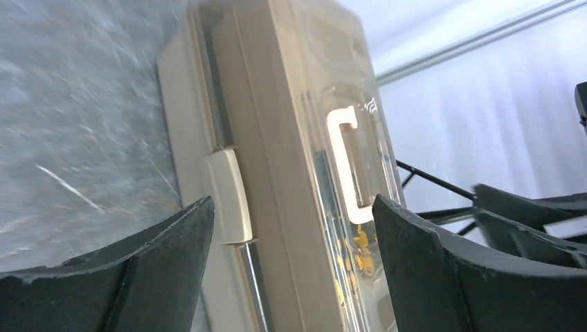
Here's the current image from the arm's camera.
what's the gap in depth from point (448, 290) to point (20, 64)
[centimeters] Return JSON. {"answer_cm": 20}
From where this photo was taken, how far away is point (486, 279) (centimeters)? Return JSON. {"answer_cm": 6}
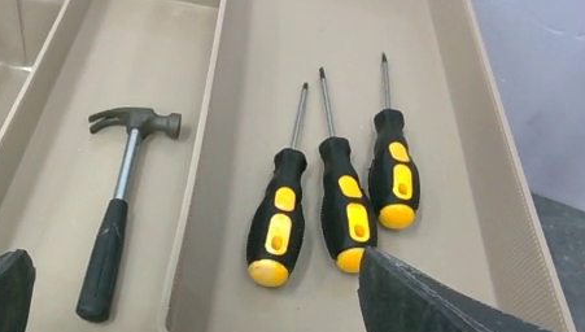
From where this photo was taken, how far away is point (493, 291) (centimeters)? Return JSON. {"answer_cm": 29}
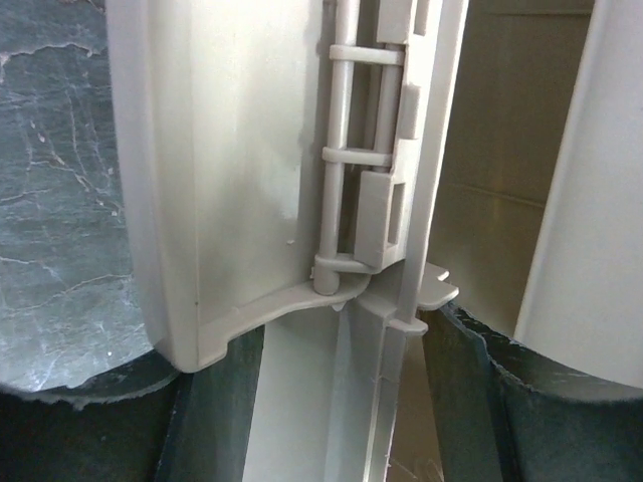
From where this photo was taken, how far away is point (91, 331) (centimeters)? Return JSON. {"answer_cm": 16}
